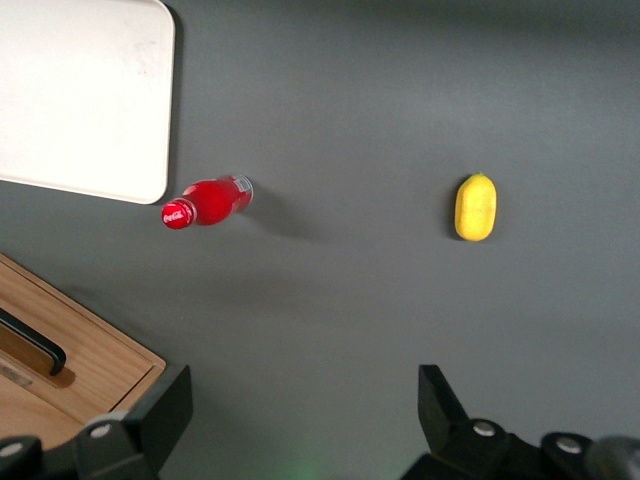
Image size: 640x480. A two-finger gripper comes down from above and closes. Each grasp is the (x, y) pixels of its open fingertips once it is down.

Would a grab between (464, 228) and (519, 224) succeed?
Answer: No

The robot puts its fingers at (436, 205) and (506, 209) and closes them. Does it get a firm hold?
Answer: Yes

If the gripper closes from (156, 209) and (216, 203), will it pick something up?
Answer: Yes

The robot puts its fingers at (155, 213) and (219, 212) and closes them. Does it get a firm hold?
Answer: Yes

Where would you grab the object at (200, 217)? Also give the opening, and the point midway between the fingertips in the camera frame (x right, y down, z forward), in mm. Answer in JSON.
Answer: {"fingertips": [[174, 178], [213, 231]], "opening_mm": 65, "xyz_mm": [-131, -35, 388]}

